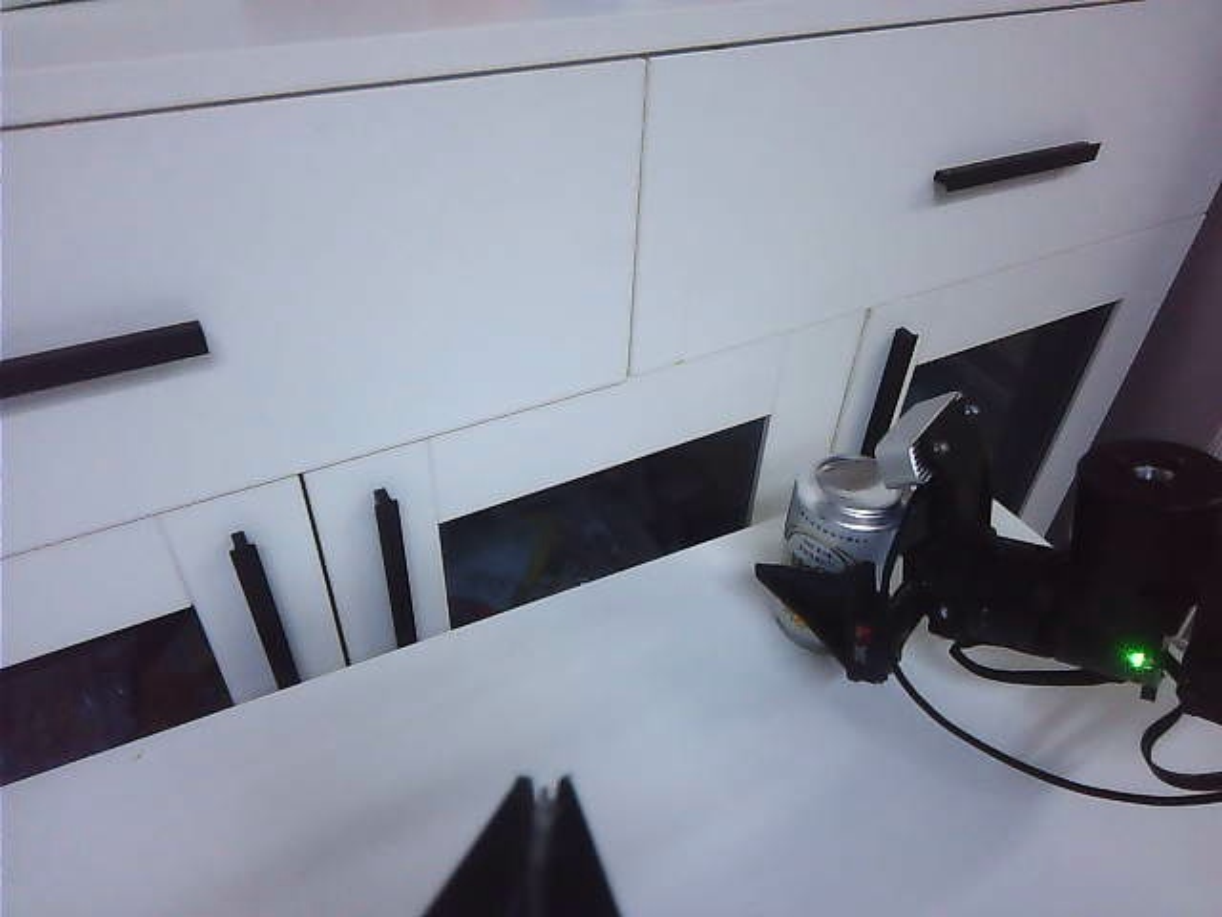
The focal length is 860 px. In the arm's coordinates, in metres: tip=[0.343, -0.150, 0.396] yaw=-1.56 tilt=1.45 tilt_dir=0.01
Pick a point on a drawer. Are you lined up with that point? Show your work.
Drawer: at (327, 287)
Where the gripper would land if lowered vertically: below the image
Gap right in the image ≈ -0.135 m
Gap up in the image ≈ 0.319 m
Image right, in the arm's axes = (cos(yaw), sin(yaw)) = (cos(-1.56), sin(-1.56)) = (0.011, -1.000)
Image up, in the arm's axes = (-sin(yaw), cos(yaw)) = (1.000, 0.011)
Move = gap right × image right + gap up × image up = -0.135 × (0.011, -1.000) + 0.319 × (1.000, 0.011) = (0.318, 0.139) m
New position = tip + move = (0.343, -0.150) + (0.318, 0.139) = (0.661, -0.011) m
Length of the move = √(0.318² + 0.139²) = 0.347 m
Lined up (within 0.02 m)? 0.347 ≥ 0.02, so no
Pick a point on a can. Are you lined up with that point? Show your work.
Can: at (841, 541)
Where the gripper would land if lowered vertically: below the image
Gap right in the image ≈ 0.123 m
Gap up in the image ≈ 0.302 m
Image right, in the arm's axes = (cos(yaw), sin(yaw)) = (cos(-1.56), sin(-1.56)) = (0.011, -1.000)
Image up, in the arm's axes = (-sin(yaw), cos(yaw)) = (1.000, 0.011)
Move = gap right × image right + gap up × image up = 0.123 × (0.011, -1.000) + 0.302 × (1.000, 0.011) = (0.303, -0.120) m
New position = tip + move = (0.343, -0.150) + (0.303, -0.120) = (0.646, -0.270) m
Length of the move = √(0.303² + (-0.120)²) = 0.326 m
Lined up (within 0.02 m)? 0.326 ≥ 0.02, so no
